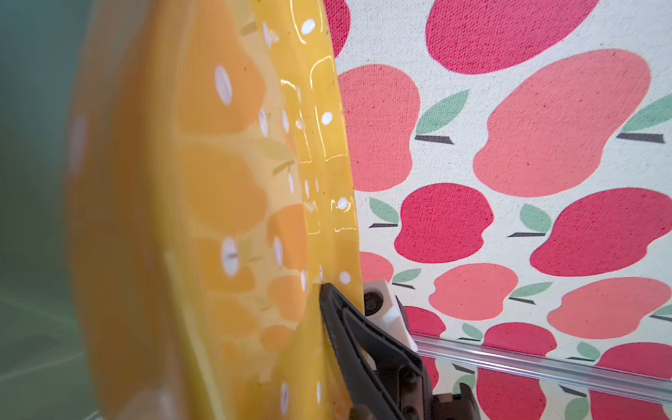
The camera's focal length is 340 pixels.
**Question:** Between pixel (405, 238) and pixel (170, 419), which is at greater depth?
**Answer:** pixel (405, 238)

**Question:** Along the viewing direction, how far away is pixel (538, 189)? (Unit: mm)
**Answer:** around 502mm

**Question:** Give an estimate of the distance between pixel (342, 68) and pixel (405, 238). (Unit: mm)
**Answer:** around 307mm

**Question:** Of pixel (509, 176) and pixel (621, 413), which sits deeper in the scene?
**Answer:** pixel (621, 413)

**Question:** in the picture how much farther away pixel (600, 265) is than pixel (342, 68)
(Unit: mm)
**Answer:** around 206mm

